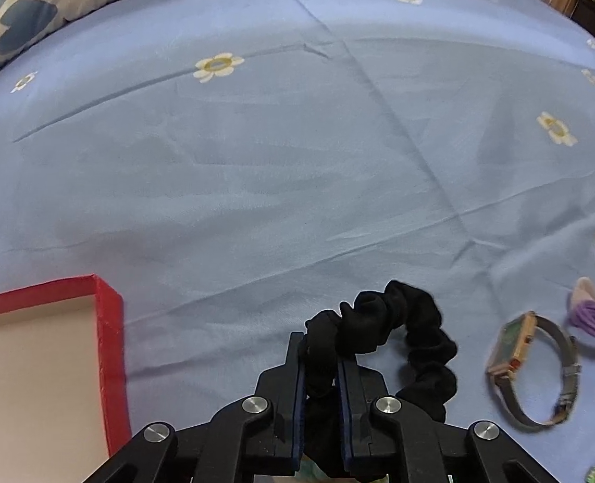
Operator: Please verify whether the lens is less than 60 millimetres from the wristwatch at (x=532, y=372).
Robot: No.
Operator: Distance, the black scrunchie at (x=386, y=331) to the wristwatch at (x=532, y=372)? Roughly is fine. Don't use digits.
Robot: Ninety-six millimetres.
Operator: What is the Euclidean distance between the bed sheet at (x=230, y=180) and the red box at (x=110, y=336)? Roughly is fine. Don't use digits.
Robot: One hundred eleven millimetres.
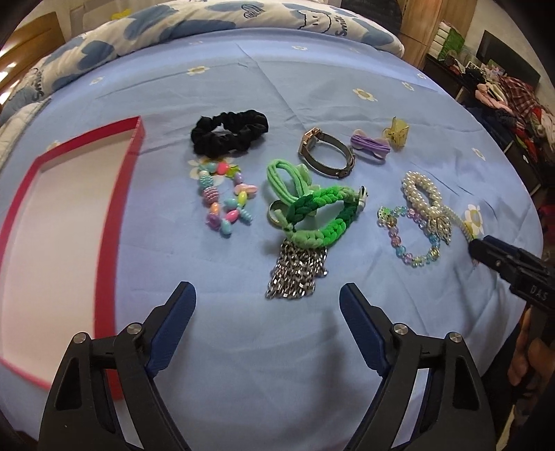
Operator: Please verify whether the lens is less than 100 millimetres from the red-rimmed box lid at (x=131, y=146).
Robot: No.
Operator: Distance, the red-rimmed box lid at (x=131, y=146) to the spot at pixel (x=376, y=265)? Roughly is fine. Don't use digits.
Robot: Two hundred fifty-three millimetres.
Operator: What is the Euclidean distance between the blue bedspread at (x=312, y=347) and the watch at (x=326, y=152)? Roughly is fine. Don't use digits.
Robot: One hundred ninety-one millimetres.
